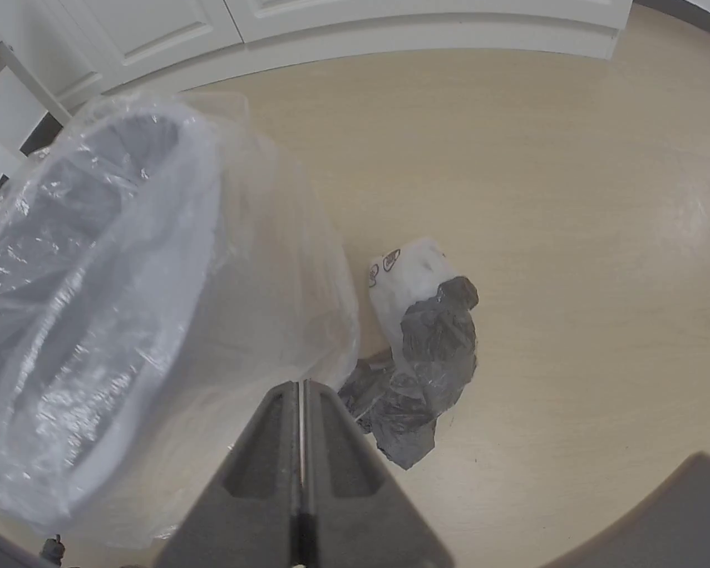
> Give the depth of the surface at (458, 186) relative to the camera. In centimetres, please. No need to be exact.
35
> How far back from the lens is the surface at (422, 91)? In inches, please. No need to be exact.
17
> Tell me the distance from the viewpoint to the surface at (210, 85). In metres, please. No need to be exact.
0.55
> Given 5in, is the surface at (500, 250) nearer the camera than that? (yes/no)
no
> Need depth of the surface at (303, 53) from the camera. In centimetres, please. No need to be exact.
49
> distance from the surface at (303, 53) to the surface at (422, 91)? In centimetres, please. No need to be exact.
29
